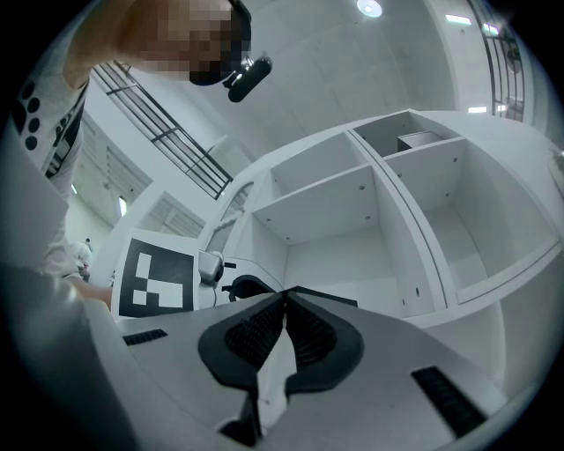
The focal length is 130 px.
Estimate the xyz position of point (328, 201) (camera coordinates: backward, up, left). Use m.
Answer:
(-0.371, 0.072, -0.127)

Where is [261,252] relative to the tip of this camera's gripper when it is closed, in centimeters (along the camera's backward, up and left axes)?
(-33.8, -3.6, 7.1)

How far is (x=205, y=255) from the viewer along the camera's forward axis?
113mm

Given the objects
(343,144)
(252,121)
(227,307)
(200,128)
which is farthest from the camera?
(252,121)

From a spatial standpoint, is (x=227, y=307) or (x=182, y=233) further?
(x=182, y=233)

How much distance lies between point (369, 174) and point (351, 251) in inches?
9.85

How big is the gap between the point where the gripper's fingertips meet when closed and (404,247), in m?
0.232

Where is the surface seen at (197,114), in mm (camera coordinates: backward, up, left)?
(-2406, 2792, 2163)

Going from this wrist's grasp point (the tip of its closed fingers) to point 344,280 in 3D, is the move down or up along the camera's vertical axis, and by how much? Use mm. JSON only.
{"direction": "down", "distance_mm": 115}

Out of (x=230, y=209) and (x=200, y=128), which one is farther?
(x=200, y=128)

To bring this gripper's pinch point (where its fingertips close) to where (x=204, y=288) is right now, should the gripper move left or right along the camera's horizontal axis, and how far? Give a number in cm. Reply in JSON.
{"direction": "left", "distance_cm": 6.9}

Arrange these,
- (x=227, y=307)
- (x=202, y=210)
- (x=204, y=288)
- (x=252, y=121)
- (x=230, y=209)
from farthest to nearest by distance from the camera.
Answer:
1. (x=252, y=121)
2. (x=202, y=210)
3. (x=230, y=209)
4. (x=204, y=288)
5. (x=227, y=307)

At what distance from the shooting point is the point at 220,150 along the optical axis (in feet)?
10.279

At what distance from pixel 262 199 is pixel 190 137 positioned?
2973mm

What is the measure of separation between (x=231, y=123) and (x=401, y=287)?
4255 mm

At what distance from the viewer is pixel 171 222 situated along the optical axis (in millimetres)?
2276

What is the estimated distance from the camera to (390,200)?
0.677 ft

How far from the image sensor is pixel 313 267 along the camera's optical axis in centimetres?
46.5

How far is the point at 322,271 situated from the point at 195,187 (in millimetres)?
2242

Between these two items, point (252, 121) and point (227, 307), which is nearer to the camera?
point (227, 307)

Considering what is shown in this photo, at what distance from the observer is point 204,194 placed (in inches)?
77.00

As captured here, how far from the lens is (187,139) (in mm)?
2103

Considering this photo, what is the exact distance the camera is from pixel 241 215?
465mm

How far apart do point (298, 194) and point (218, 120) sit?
393.1cm

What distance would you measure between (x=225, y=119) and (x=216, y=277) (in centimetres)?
419.1

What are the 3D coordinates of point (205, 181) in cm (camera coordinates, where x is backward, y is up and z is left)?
(-238.1, 91.1, 157.6)

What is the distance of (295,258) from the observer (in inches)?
20.90
